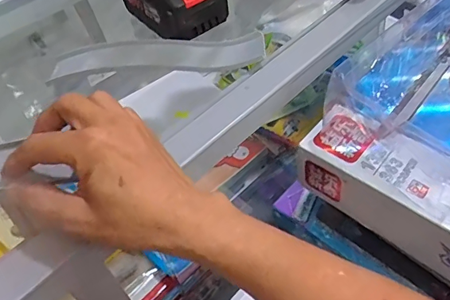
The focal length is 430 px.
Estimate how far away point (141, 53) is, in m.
0.424
